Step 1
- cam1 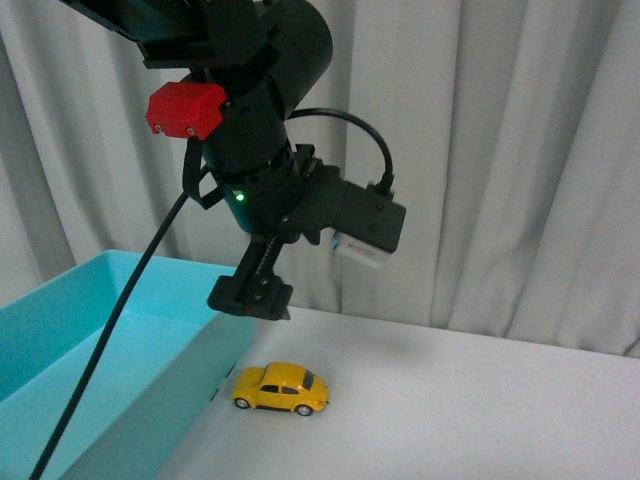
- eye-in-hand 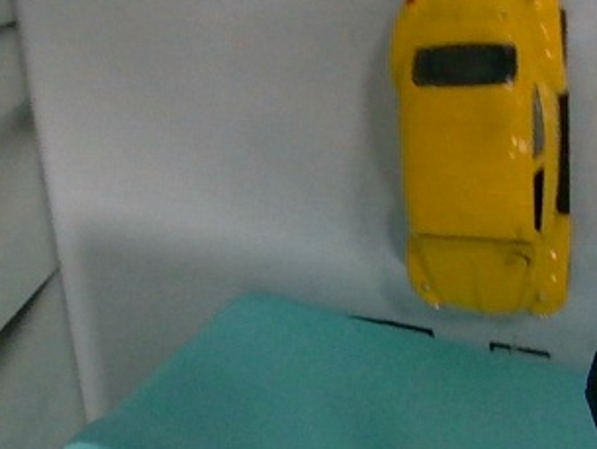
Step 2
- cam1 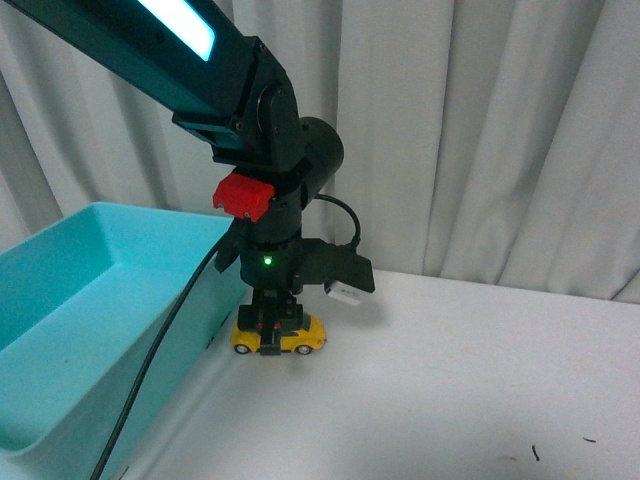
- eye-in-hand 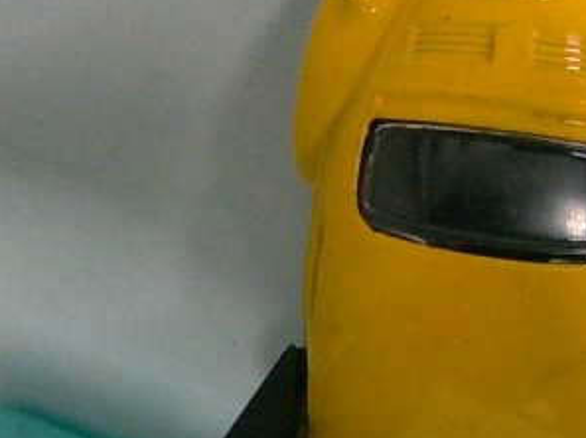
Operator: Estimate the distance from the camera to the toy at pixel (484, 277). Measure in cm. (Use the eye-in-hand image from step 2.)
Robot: 7.5
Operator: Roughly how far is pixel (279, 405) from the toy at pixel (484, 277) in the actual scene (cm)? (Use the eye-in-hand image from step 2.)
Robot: 2.4
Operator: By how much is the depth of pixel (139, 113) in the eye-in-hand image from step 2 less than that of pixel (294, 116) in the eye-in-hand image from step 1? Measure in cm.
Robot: 15.0
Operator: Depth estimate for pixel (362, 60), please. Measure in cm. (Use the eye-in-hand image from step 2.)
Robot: 8.2
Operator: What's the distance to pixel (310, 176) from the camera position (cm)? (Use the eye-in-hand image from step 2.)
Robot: 9.0
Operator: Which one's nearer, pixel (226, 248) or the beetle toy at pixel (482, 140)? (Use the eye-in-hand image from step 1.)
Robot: beetle toy at pixel (482, 140)
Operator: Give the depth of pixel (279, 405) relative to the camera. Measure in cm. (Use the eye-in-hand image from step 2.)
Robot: 8.0
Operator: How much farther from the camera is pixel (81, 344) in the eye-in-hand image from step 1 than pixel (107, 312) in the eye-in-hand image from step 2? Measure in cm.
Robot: 21.2
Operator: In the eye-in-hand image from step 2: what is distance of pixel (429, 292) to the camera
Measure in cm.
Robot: 7.6
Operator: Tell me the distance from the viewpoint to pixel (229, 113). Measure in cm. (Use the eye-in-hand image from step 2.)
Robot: 12.1
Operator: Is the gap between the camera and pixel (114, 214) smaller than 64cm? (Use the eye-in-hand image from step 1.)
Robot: Yes.
